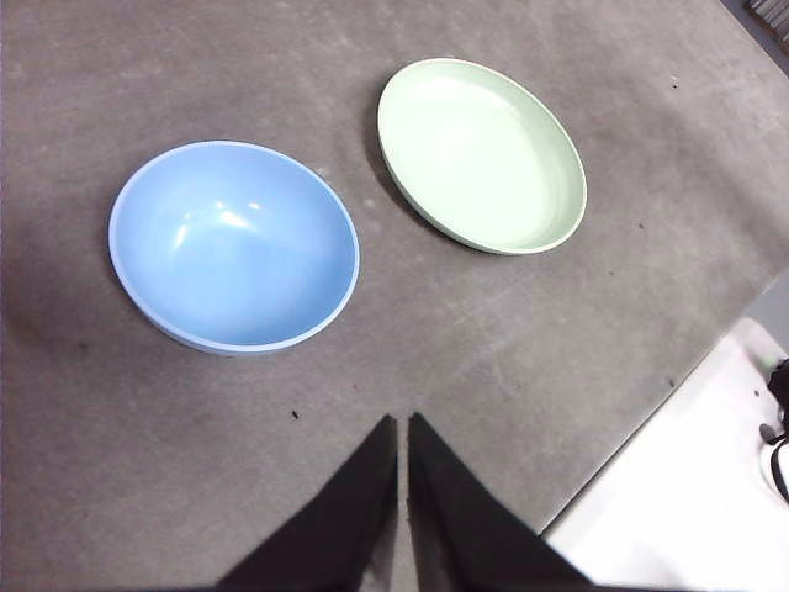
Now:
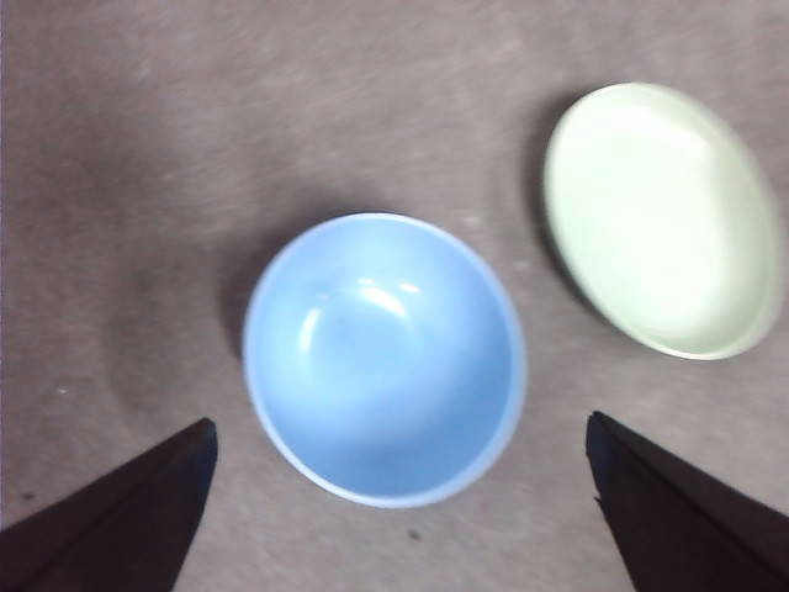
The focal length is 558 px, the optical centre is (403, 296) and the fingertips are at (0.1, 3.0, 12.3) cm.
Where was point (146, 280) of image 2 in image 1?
[27, 228]
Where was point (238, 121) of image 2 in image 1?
[103, 105]
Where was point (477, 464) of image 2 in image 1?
[318, 328]
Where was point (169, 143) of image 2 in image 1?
[42, 124]
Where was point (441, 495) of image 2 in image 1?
[287, 344]
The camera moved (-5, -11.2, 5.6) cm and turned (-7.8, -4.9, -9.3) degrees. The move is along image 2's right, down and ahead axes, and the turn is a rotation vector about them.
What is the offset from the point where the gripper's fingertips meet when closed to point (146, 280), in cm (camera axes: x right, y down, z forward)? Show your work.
Match in image 1: (27, 228)
Lens distortion: small
Corrected for the turn = (27, 228) rotated by (7.8, 4.9, 9.3) degrees = (103, 99)
Parallax in y = 99 - 280 = -181 px
Pixels from centre = 99 - 296 = -197 px
Depth = (focal length * move down - pixels from centre * move ahead) / parallax = (558 * (-11.2) - (-197) * 5.6) / (-181) = (-6249.6 - (-1103.2)) / (-181) = -5146.4 / (-181) = 28.4 cm
Right of the camera = (x - centre x) * depth / focal length = (146 - 403) * 28.4 / 558 = -13.1 cm
Down from the camera = (y - centre y) * depth / focal length = (280 - 296) * 28.4 / 558 = -0.8 cm
From the fingertips = (right, down, depth) - fingertips = (-13.1, -0.8, 28.4) - (0.1, 3.0, 12.3) = (-13.2, -3.8, 16.1) cm
Would closing now pinch that exact spot? no
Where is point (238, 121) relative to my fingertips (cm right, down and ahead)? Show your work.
Match in image 1: (103, 105)
Lens distortion: small
Corrected for the turn = (103, 105) rotated by (7.8, 4.9, 9.3) degrees = (186, -19)
Parallax in y = -19 - 121 = -140 px
Pixels from centre = -19 - 296 = -315 px
Depth = (focal length * move down - pixels from centre * move ahead) / parallax = (558 * (-11.2) - (-315) * 5.6) / (-140) = (-6249.6 - (-1764)) / (-140) = -4485.6 / (-140) = 32.0 cm
Right of the camera = (x - centre x) * depth / focal length = (238 - 403) * 32.0 / 558 = -9.5 cm
Down from the camera = (y - centre y) * depth / focal length = (121 - 296) * 32.0 / 558 = -10.0 cm
From the fingertips = (right, down, depth) - fingertips = (-9.5, -10.0, 32.0) - (0.1, 3.0, 12.3) = (-9.6, -13.0, 19.7) cm
Would closing now pinch that exact spot? no
